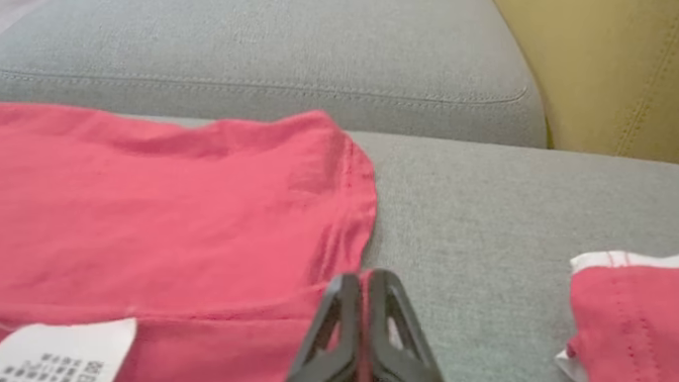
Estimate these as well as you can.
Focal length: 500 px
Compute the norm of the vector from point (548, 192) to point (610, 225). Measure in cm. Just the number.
3.6

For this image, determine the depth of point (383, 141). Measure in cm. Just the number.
30.5

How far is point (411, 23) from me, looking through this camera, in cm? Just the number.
52.3

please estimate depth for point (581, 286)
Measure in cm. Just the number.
14.5

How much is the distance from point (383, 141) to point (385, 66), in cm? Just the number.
17.1

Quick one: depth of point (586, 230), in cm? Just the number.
22.4

